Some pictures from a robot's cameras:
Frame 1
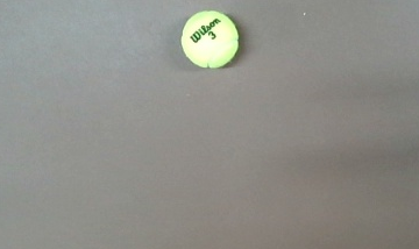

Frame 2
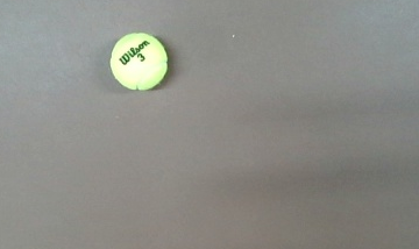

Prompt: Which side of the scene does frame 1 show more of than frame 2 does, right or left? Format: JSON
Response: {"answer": "left"}

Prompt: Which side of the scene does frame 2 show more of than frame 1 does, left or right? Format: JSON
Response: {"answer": "right"}

